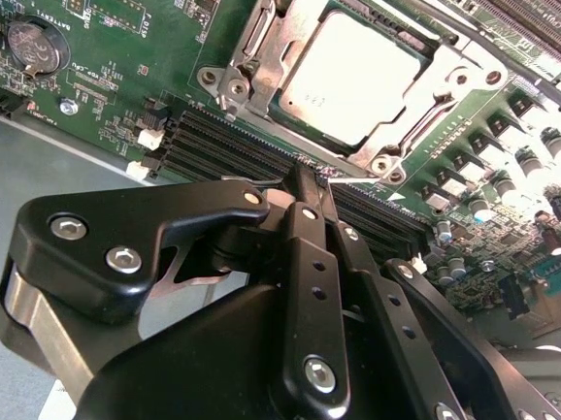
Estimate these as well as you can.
Looking at this photo, would you say the spot at pixel (464,339) is nearer to the camera than the fragile cpu at (354,74)? Answer: yes
Would you say the spot at pixel (395,72) sits under 8.1 in away from the camera? Answer: yes
The spot at pixel (72,290) is how far from the camera? Give it in inches. Round it. Tell me briefly. Answer: Somewhere near 3 in.
Tell me the distance from the viewpoint to the spot at pixel (426,288). Give it in inches. Round it. Tell me briefly. Answer: About 5 in from the camera.
